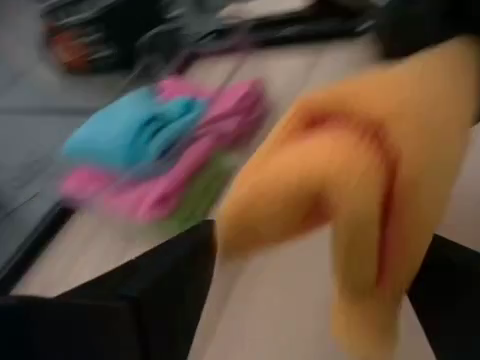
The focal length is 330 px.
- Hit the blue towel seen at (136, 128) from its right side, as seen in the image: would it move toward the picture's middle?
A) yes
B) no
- B
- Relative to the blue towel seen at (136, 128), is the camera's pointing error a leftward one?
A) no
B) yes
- A
